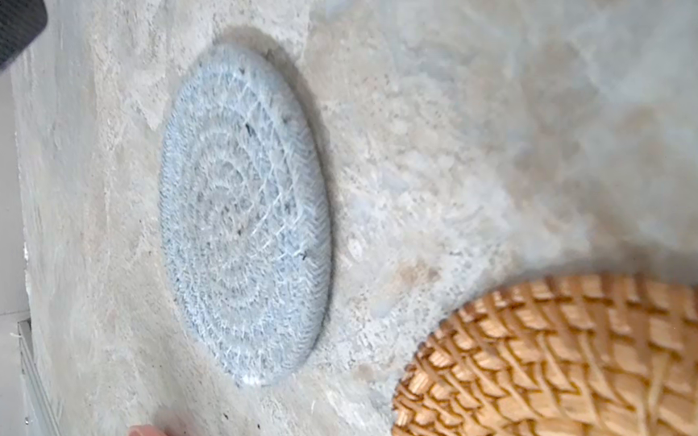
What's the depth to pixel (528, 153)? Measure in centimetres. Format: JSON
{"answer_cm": 10.4}
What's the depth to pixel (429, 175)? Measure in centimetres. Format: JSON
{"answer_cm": 12.2}
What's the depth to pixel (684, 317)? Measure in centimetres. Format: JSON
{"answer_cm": 8.1}
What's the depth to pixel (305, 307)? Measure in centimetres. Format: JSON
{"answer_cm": 15.2}
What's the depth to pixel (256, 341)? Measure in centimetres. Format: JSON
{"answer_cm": 17.6}
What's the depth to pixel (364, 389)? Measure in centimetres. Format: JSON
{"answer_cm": 14.5}
